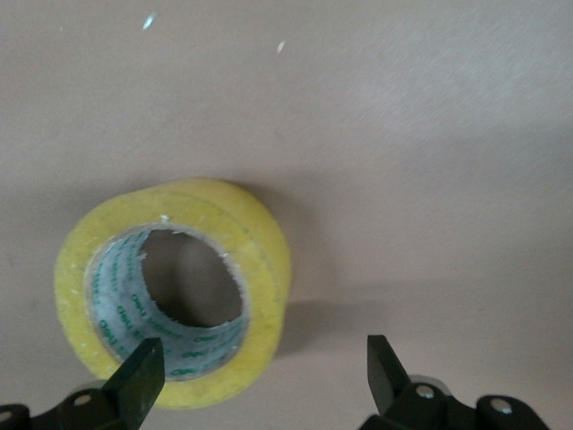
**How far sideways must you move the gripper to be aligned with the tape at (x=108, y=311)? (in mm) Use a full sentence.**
The lateral move that lines the hand up with the tape at (x=108, y=311) is 75 millimetres to the left.

